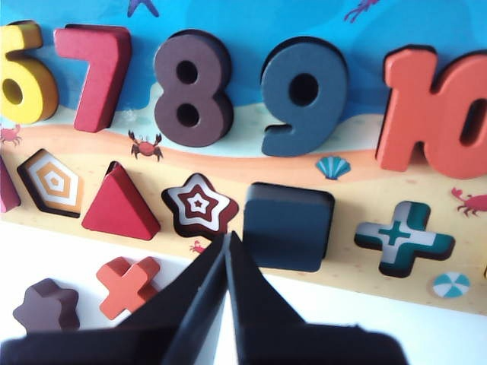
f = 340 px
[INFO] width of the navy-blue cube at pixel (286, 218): 36 mm
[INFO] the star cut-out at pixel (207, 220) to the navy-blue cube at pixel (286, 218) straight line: 46 mm
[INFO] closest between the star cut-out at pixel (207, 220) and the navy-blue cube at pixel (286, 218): the navy-blue cube
